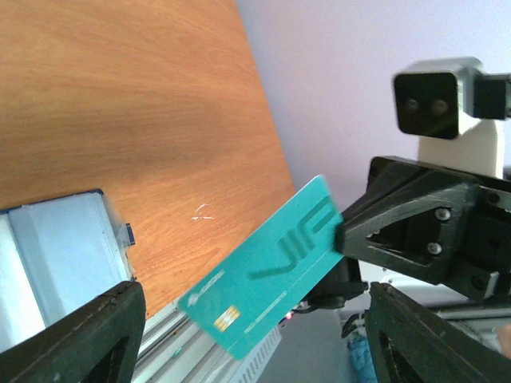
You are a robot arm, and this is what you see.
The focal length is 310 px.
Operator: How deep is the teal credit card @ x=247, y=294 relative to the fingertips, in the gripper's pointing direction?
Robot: approximately 1.4in
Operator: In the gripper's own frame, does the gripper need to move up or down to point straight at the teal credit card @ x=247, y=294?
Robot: down
